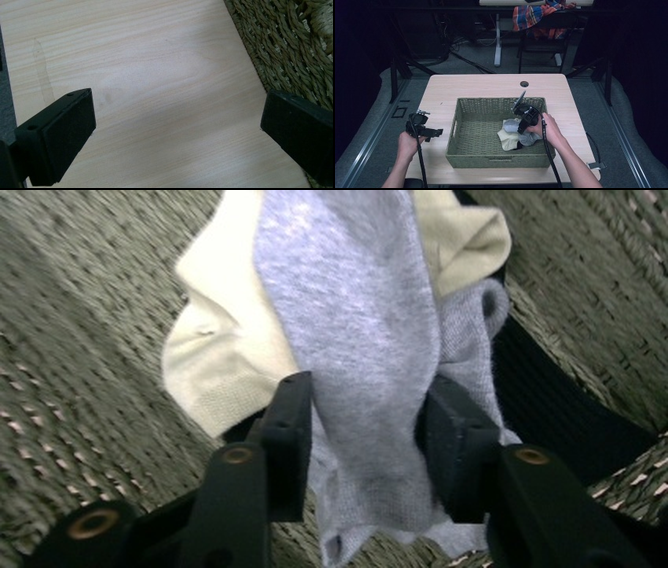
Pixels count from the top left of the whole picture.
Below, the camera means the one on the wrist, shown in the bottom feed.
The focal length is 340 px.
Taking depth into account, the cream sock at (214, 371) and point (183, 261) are 0.05 m apart.
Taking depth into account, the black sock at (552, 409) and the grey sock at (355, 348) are 0.08 m apart.
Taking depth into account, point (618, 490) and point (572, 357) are 0.06 m apart.
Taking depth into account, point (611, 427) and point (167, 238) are 0.21 m apart.
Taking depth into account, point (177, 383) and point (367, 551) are 0.13 m apart.
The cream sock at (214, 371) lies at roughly 0.14 m from the camera.
